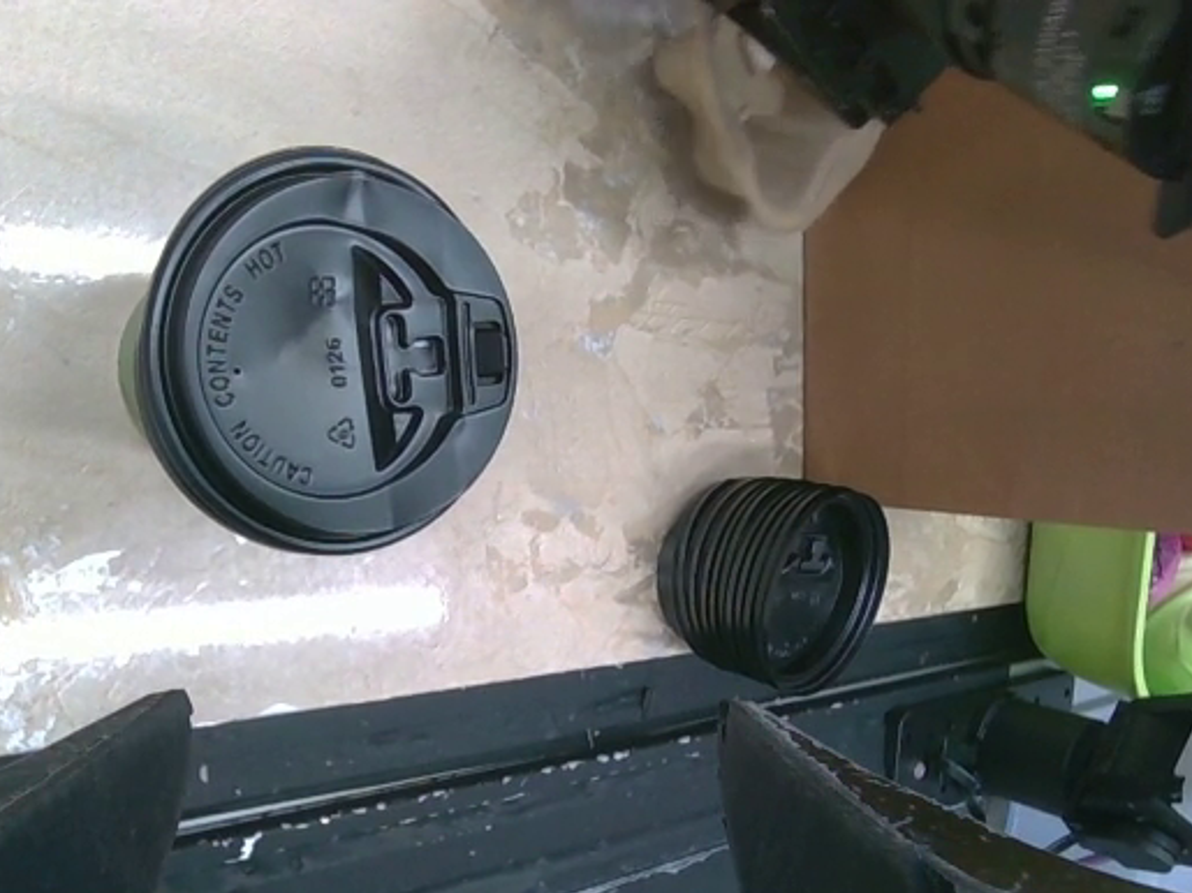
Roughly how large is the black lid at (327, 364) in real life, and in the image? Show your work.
Actual size: about 8.7 cm
Edges: (291, 546), (369, 158)
Size in pixels = sqrt((369 - 291)^2 + (546 - 158)^2) = 396 px
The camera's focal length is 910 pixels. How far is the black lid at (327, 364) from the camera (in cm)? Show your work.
Depth = focal length * actual size / size in pixels = 910 * 8.7 / 396 = 20.0 cm
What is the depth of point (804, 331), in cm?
44.4
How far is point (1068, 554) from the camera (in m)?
0.552
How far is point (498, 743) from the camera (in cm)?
38.2
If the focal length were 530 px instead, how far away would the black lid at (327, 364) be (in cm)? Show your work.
Depth = focal length * actual size / size in pixels = 530 * 8.7 / 396 = 11.6 cm
